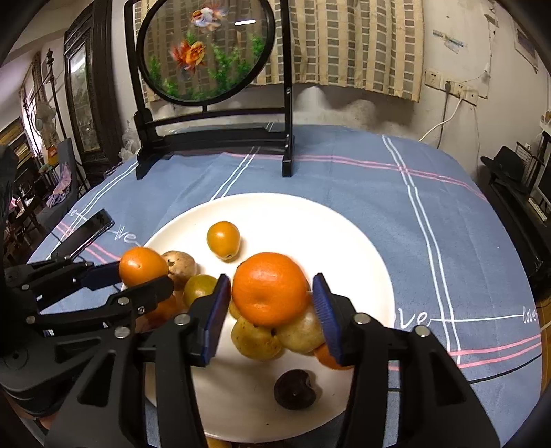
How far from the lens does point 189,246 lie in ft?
0.765

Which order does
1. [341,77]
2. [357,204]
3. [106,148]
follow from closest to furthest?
[357,204]
[341,77]
[106,148]

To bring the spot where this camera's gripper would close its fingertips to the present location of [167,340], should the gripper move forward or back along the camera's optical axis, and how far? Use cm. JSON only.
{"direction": "back", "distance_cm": 6.8}

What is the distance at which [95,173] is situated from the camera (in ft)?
4.120

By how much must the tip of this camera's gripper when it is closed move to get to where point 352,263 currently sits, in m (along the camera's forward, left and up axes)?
(0.066, -0.077, -0.001)

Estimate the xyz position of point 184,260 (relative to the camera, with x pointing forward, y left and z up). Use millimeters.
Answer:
(192, 85, -34)

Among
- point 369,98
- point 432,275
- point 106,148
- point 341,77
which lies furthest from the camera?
point 106,148

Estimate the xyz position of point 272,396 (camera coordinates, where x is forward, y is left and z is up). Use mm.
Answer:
(122, 0, -130)

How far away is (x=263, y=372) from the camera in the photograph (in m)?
0.138

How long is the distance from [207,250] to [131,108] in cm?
150.2

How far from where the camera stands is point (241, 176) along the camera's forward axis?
1.200 ft

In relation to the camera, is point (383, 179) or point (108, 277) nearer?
point (108, 277)

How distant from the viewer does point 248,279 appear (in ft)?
0.352

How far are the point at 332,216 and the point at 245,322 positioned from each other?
144mm

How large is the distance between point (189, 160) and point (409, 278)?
0.452 meters

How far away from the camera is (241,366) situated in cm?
14.3

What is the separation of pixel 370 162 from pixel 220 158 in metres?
0.300

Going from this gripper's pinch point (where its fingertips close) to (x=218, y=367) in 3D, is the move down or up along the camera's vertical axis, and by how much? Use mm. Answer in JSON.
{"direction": "down", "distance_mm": 81}

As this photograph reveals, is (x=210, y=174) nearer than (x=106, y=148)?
Yes

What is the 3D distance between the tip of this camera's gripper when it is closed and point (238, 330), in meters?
0.048

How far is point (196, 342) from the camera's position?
66 millimetres

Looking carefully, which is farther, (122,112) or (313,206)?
(122,112)

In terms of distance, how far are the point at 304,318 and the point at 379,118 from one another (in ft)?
3.312

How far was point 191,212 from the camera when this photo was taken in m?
0.243

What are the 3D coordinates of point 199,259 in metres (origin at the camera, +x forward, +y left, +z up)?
(0.225, 0.082, -0.038)

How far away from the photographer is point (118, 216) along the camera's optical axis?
303 mm

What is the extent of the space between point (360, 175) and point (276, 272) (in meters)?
0.287
